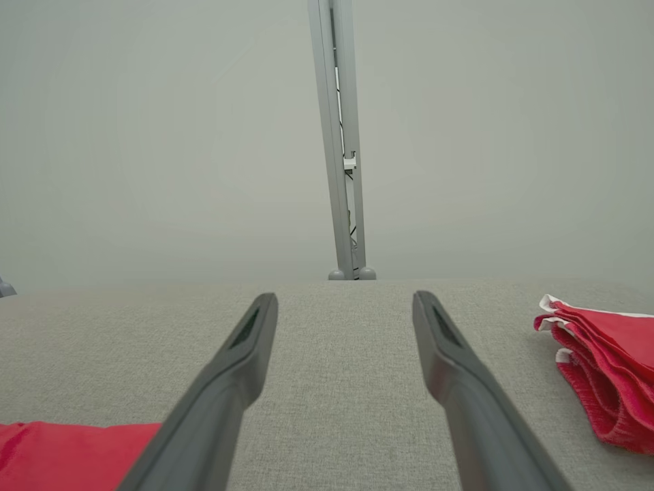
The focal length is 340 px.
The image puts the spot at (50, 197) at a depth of 83 cm.
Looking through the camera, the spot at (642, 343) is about 21 cm away.
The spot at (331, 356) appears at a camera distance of 32 cm.
